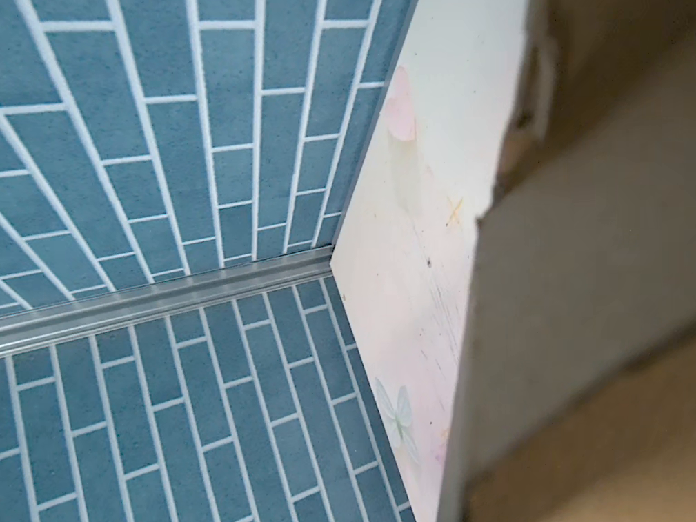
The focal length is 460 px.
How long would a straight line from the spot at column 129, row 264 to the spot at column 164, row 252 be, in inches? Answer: I'd say 1.5 in.
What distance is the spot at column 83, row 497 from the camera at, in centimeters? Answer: About 55.6 cm from the camera.
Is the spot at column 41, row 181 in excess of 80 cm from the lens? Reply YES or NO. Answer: NO
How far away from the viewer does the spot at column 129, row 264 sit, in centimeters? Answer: I'd estimate 57.8 cm.
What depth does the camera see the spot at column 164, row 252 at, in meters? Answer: Looks like 0.582 m.
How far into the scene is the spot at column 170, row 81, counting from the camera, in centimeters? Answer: That's 37.2 cm.
